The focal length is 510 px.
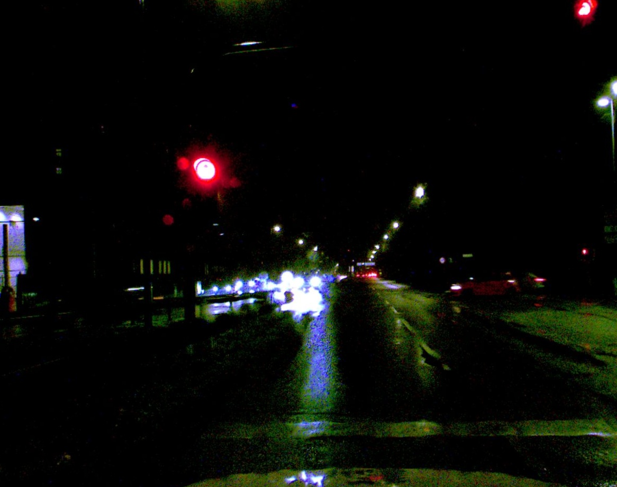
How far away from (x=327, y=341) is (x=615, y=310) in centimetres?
1246

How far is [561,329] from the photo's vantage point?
12833 millimetres

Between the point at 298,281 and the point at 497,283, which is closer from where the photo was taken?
the point at 497,283

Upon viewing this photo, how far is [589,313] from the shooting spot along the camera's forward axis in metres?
16.8

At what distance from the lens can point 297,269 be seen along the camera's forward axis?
4235 cm

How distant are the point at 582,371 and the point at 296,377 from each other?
173 inches

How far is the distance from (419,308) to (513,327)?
7.86 m

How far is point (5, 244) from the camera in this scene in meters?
30.3

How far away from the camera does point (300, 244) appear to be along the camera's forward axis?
42507mm

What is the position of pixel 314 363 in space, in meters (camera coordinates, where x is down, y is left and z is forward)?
(2.11, -0.15, 9.03)

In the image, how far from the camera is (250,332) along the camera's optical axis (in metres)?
11.9

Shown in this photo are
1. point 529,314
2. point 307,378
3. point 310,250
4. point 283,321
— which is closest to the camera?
point 307,378

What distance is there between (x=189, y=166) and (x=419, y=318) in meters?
10.6

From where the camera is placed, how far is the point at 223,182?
355 inches

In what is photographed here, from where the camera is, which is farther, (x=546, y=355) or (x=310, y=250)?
(x=310, y=250)

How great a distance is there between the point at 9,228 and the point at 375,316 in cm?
2309

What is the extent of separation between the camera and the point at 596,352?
9060mm

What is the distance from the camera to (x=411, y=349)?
1036 cm

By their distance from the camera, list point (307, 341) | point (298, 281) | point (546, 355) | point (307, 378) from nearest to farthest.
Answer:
point (307, 378), point (546, 355), point (307, 341), point (298, 281)

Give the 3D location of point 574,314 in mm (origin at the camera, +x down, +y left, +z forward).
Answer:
(2367, -9007, 16360)

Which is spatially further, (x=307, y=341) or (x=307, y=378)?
(x=307, y=341)

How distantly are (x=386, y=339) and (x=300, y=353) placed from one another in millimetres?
2700

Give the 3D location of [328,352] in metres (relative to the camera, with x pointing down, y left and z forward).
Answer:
(2.18, -0.44, 10.19)
